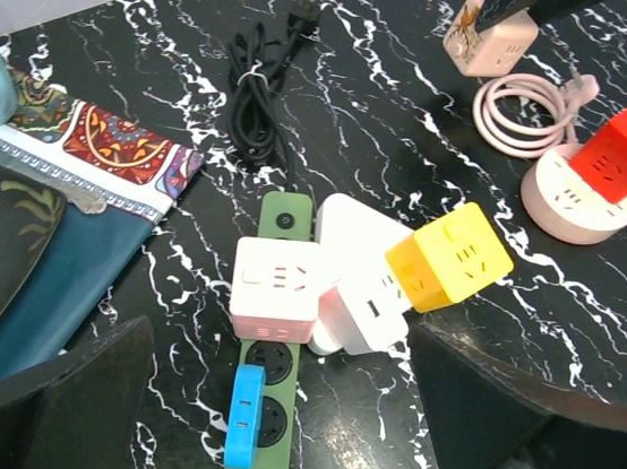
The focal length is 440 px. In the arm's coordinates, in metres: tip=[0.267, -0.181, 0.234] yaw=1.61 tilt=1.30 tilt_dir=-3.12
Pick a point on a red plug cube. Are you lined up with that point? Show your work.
Red plug cube: at (612, 163)
Going straight down, the gripper lands at: (274, 411)
Offset right in the picture ≈ 0.299 m
Offset up in the picture ≈ 0.211 m
Picture right, in the arm's axes = (cos(yaw), sin(yaw)) = (cos(1.61), sin(1.61)) = (-0.039, 0.999)
Picture up, in the arm's axes = (-sin(yaw), cos(yaw)) = (-0.999, -0.039)
Move = offset right * picture right + offset up * picture up = 0.299 * (-0.039, 0.999) + 0.211 * (-0.999, -0.039) = (-0.222, 0.290) m
Goal = tip + move = (0.267, -0.181) + (-0.222, 0.290) = (0.045, 0.109) m
Length of the move = sqrt((-0.222)^2 + 0.290^2) = 0.365 m
Lined up (within 0.02 m)? 0.365 >= 0.02, so no
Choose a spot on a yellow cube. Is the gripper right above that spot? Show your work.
Yellow cube: at (454, 257)
Going straight down, the gripper lands at: (274, 411)
Offset right in the picture ≈ 0.126 m
Offset up in the picture ≈ 0.099 m
Picture right, in the arm's axes = (cos(yaw), sin(yaw)) = (cos(1.61), sin(1.61)) = (-0.039, 0.999)
Picture up, in the arm's axes = (-sin(yaw), cos(yaw)) = (-0.999, -0.039)
Move = offset right * picture right + offset up * picture up = 0.126 * (-0.039, 0.999) + 0.099 * (-0.999, -0.039) = (-0.104, 0.122) m
Goal = tip + move = (0.267, -0.181) + (-0.104, 0.122) = (0.163, -0.059) m
Length of the move = sqrt((-0.104)^2 + 0.122^2) = 0.160 m
Lined up (within 0.02 m)? 0.160 >= 0.02, so no
